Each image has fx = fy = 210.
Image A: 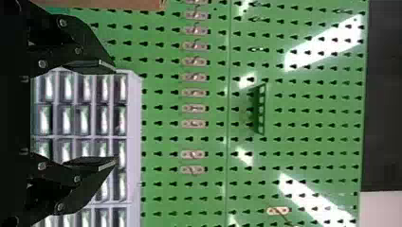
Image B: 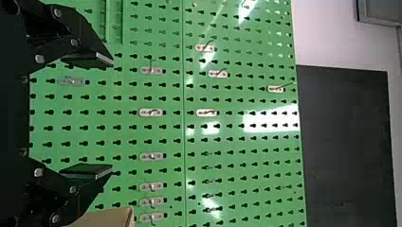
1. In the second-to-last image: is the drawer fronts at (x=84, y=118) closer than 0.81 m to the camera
yep
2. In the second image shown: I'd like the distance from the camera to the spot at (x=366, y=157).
roughly 1.125 m
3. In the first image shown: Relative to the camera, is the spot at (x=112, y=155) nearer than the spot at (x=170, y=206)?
yep
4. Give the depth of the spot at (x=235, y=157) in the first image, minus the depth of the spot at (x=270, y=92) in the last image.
-0.174 m
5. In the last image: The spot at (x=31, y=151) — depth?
roughly 0.679 m
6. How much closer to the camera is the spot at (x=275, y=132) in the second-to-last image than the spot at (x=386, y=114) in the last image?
0.422 m
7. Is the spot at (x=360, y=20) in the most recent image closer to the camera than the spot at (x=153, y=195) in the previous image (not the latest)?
nope
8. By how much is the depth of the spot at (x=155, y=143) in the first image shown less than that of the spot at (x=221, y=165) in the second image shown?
0.113 m
